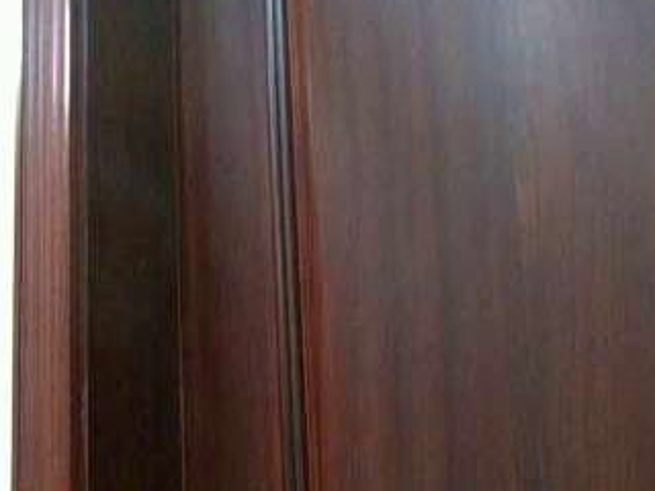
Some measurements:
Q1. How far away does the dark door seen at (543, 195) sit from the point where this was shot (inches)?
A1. 17.8in

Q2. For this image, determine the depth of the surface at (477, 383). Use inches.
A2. 18.1in

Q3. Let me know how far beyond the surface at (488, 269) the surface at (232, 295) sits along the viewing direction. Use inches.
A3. 5.5in

